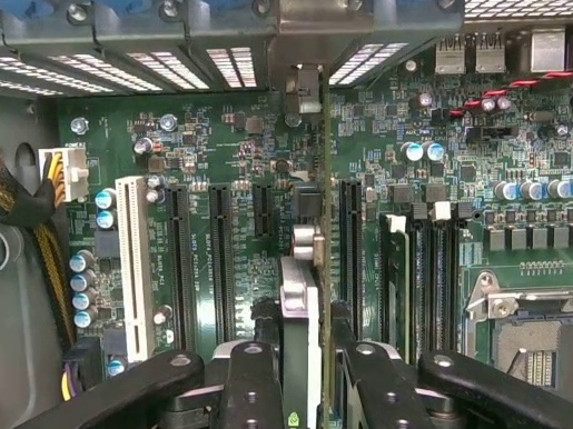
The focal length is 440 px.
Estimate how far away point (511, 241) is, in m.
0.210
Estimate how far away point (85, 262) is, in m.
0.204
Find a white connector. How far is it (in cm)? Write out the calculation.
Pixel: (73, 156)
Edge pixels: (62, 148), (65, 202)
Apparent span = sqrt((65 - 62)^2 + (202 - 148)^2) = 54 px
True span ≈ 2.3 cm
Depth = focal length * true span / apparent span = 440 * 2.3 / 54 = 18.7 cm
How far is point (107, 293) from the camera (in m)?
0.212
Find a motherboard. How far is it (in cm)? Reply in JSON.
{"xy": [480, 222], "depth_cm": 21.3}
